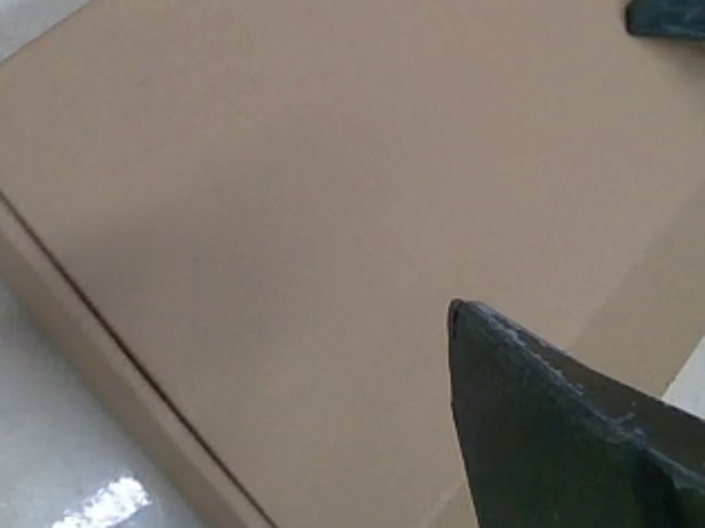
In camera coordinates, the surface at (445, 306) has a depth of 28 centimetres.
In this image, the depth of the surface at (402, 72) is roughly 28 centimetres.
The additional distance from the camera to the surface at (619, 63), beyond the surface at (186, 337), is 9 centimetres.
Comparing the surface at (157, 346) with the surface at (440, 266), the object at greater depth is the surface at (440, 266).
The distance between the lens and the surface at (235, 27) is 25 centimetres.
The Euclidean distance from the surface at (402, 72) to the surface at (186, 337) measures 11 centimetres.
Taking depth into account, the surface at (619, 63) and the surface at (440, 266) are 12 centimetres apart.
